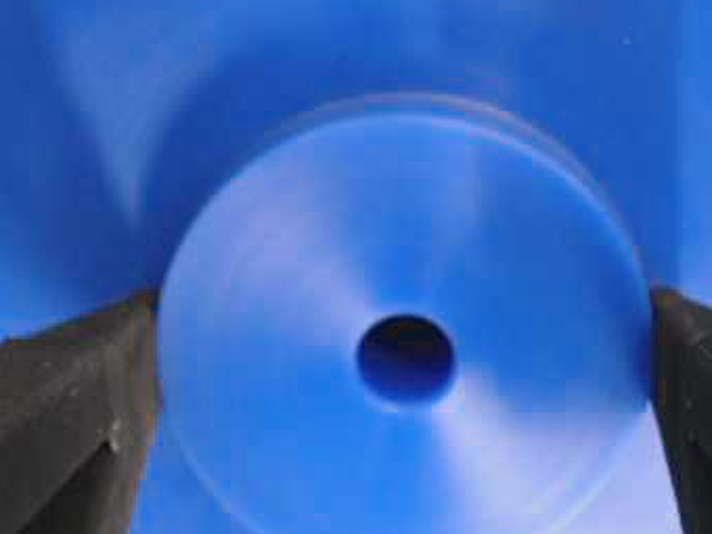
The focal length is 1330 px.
- dist the surface at (275, 246) to the surface at (197, 306)?
- 0.012 m
- Find the real distance, not the image one, between the surface at (26, 130) and the surface at (386, 267).
A: 0.025 m B: 0.170 m C: 0.089 m D: 0.047 m
- D
- I'm wondering how far the surface at (91, 158) is from the surface at (273, 451).
A: 0.062 m B: 0.090 m C: 0.029 m D: 0.042 m
- D
- Less than 0.3 m from the camera: is that where the surface at (32, 112) is?
A: Yes B: No
- A
